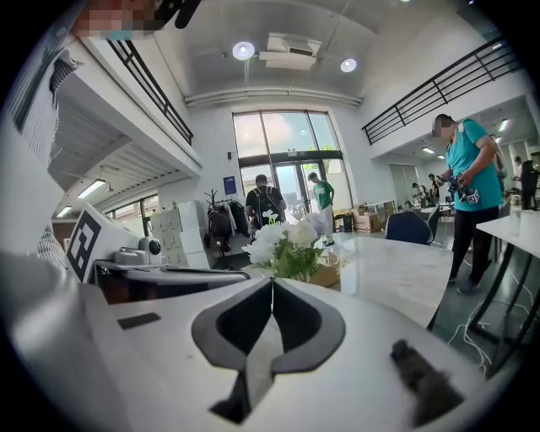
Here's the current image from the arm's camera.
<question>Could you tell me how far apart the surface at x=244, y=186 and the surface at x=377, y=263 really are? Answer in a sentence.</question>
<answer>That's roughly 3.39 m.</answer>
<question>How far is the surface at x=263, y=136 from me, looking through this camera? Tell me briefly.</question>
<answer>3.51 m.</answer>
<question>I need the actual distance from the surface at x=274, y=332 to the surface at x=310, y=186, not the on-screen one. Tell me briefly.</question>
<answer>About 3.82 m apart.</answer>
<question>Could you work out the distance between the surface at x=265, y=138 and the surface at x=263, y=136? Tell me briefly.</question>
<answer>Looks like 0.11 m.</answer>
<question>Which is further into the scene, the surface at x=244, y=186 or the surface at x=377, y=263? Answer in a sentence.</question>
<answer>It would be the surface at x=244, y=186.</answer>
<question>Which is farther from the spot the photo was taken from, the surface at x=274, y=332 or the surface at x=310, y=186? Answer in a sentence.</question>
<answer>I think the surface at x=310, y=186.</answer>
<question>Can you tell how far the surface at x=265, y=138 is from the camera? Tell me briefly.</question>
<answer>3.52 m, roughly.</answer>
